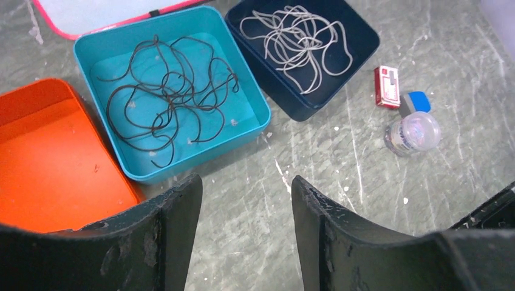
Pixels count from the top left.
Input: In which direction and by how much should the end effector translate sideways to align with the teal bin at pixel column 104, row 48? Answer in cm.
Output: It's 18.9 cm left.
Input: In which direction and by how much should the end effector translate sideways to align with the blue lid? Answer in cm.
Output: It's 28.2 cm right.
Input: How far forward until the jaws are level with the blue lid? Answer in cm.
Output: It's 26.8 cm.
Input: Along the approach vector, what's the offset from the TCP to the teal bin? Answer in cm.
Output: About 22.3 cm.
